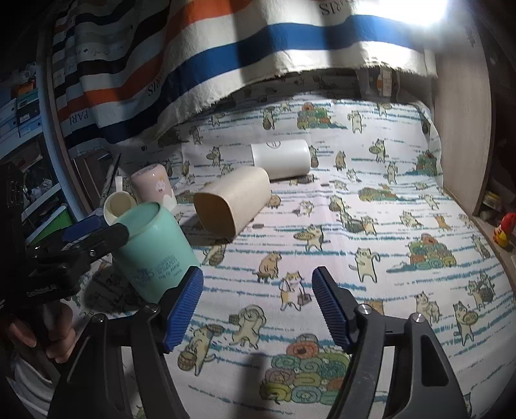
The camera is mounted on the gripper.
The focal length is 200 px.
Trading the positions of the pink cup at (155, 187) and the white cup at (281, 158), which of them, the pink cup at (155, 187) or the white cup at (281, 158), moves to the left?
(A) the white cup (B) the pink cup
A
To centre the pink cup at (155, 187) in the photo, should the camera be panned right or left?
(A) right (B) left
B
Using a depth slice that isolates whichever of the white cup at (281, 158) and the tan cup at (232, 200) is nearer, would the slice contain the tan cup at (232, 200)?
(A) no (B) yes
B
